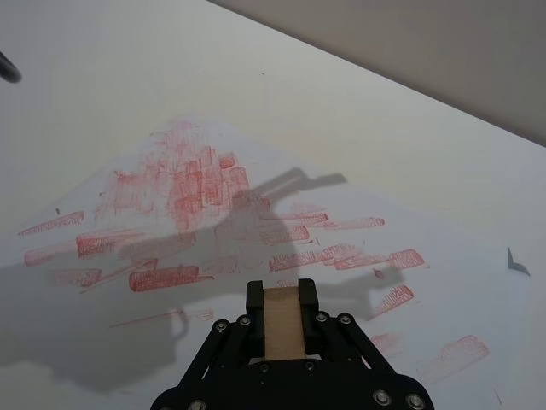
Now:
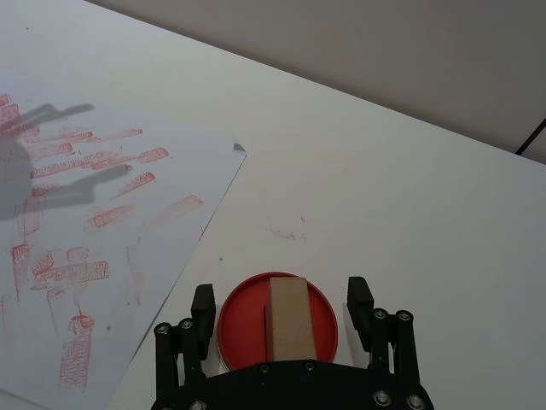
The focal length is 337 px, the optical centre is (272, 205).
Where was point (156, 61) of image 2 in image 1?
[384, 126]
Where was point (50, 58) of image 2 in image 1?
[270, 113]
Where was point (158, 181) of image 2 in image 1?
[418, 302]
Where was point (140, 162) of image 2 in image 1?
[391, 268]
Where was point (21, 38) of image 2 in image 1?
[241, 89]
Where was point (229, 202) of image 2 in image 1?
[525, 356]
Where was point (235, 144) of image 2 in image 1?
[510, 261]
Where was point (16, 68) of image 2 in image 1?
[239, 123]
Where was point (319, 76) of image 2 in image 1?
out of view
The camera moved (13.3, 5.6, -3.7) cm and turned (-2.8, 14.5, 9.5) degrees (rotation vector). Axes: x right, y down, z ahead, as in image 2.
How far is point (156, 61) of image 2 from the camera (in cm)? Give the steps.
Same point in image 1: (384, 126)
Lens distortion: small
With the camera's turn undone = (384, 126) rotated by (2.8, -14.5, -9.5) degrees = (281, 102)
Parallax in x = 281 - 156 = 125 px
Pixels from centre = 281 - 272 = 9 px
Depth = (focal length × move right - pixels from centre × move ahead) / parallax = (337 × 13.3 - 9 × (-3.7)) / 125 = (4482.1 - (-33.3)) / 125 = 4515.4 / 125 = 36.1 cm
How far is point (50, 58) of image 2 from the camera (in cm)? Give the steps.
Same point in image 1: (270, 113)
Lens distortion: small
With the camera's turn undone = (270, 113) rotated by (2.8, -14.5, -9.5) degrees = (165, 100)
Parallax in x = 165 - 50 = 115 px
Pixels from centre = 165 - 272 = -107 px
Depth = (focal length × move right - pixels from centre × move ahead) / parallax = (337 × 13.3 - (-107) × (-3.7)) / 115 = (4482.1 - 395.9) / 115 = 4086.2 / 115 = 35.5 cm
